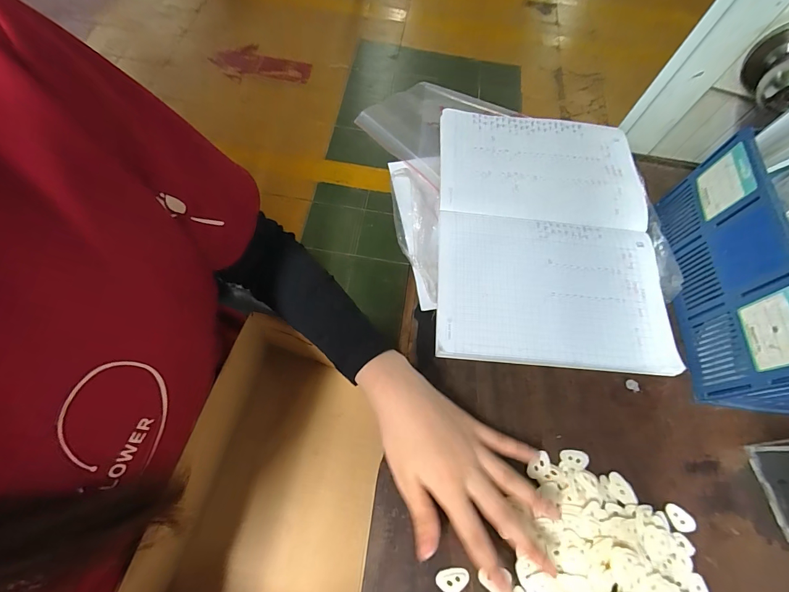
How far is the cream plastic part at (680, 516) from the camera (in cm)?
31.9
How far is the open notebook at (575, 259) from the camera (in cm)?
42.4
